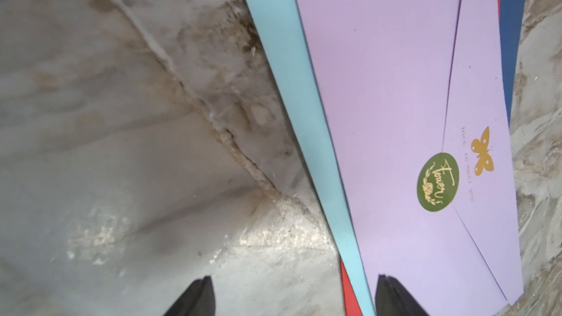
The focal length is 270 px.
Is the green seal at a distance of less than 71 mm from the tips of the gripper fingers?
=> No
